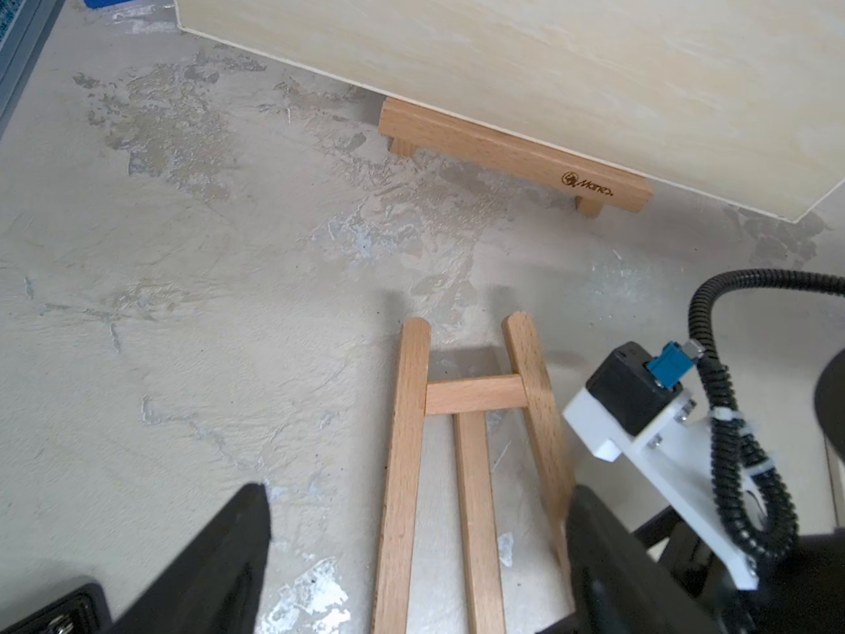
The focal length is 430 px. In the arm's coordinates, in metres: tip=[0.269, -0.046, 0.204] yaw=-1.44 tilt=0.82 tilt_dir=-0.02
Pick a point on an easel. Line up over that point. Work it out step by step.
Easel: at (401, 491)
Where the gripper would land: (374, 456)
Offset right in the picture ≈ 0.016 m
Offset up in the picture ≈ -0.017 m
Picture right, in the arm's axes = (cos(yaw), sin(yaw)) = (cos(-1.44), sin(-1.44)) = (0.130, -0.991)
Picture up, in the arm's axes = (-sin(yaw), cos(yaw)) = (0.991, 0.130)
Move = offset right × picture right + offset up × picture up = 0.016 × (0.130, -0.991) + (-0.017) × (0.991, 0.130) = (-0.015, -0.018) m
Target = tip + move = (0.269, -0.046) + (-0.015, -0.018) = (0.254, -0.064) m
Length of the move = √((-0.015)² + (-0.018)²) = 0.023 m
Lined up already (within 0.02 m)? 0.023 ≥ 0.02, so no
